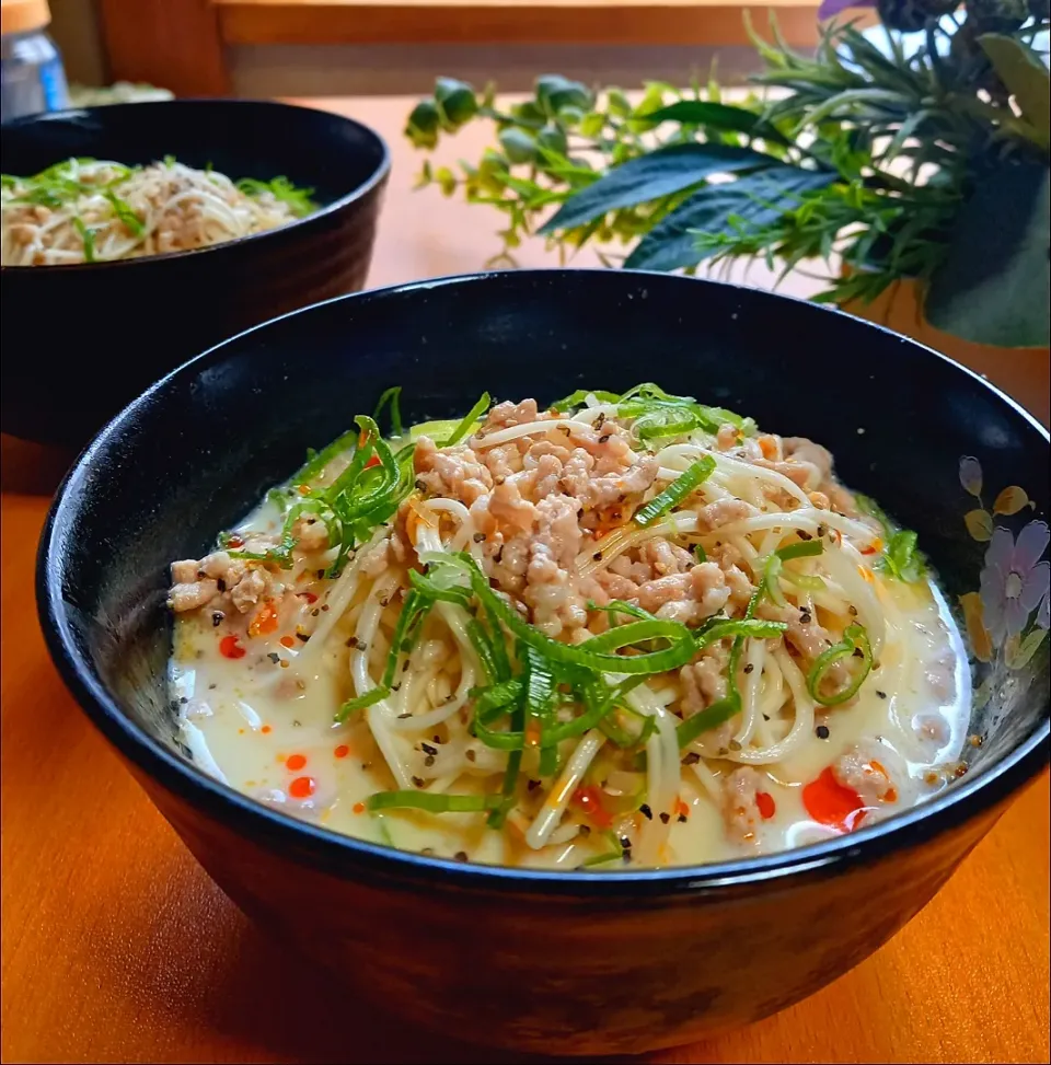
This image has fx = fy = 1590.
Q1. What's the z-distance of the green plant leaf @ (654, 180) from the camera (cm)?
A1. The camera is 45.1 cm from the green plant leaf @ (654, 180).

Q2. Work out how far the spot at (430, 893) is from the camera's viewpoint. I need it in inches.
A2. Around 8.5 in.

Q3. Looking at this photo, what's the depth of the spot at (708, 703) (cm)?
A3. The camera is 27.4 cm from the spot at (708, 703).

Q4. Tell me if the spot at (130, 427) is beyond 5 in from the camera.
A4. Yes.

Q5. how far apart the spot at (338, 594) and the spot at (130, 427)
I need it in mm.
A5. Just about 51 mm.

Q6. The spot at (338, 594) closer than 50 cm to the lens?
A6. Yes.

